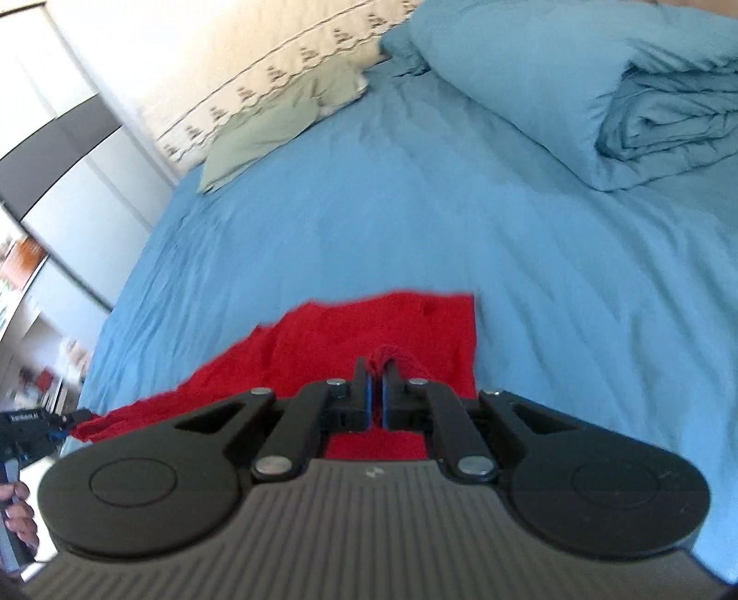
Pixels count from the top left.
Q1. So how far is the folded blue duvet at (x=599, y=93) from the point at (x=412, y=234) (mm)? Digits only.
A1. 301

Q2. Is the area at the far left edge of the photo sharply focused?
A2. No, the area at the far left edge appears somewhat blurred.

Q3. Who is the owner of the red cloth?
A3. The photo cannot show this.

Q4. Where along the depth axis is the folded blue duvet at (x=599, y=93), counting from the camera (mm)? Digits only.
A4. 238

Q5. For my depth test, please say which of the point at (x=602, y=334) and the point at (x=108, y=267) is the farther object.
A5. point at (x=108, y=267)

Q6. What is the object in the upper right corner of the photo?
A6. A rolled or folded blue duvet.

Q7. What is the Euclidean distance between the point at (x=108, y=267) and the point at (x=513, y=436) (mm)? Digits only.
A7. 1476

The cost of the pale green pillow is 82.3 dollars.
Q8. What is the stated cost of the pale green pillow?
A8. 82.3 dollars.

